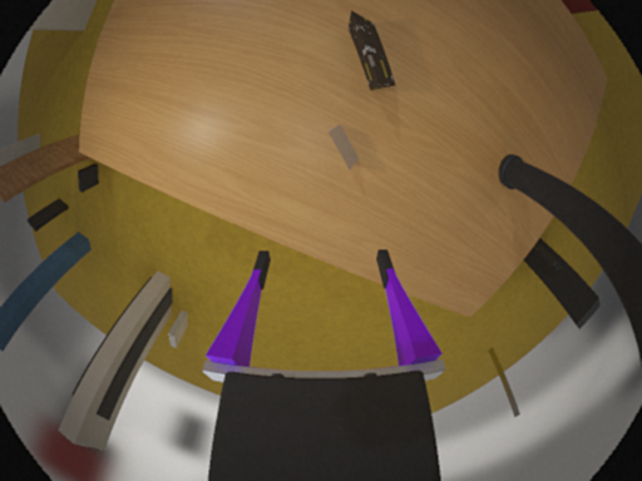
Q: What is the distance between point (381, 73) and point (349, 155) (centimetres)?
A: 17
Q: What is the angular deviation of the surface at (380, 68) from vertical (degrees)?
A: 33
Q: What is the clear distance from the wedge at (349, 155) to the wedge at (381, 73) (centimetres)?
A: 9
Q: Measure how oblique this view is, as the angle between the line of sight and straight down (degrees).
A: 31
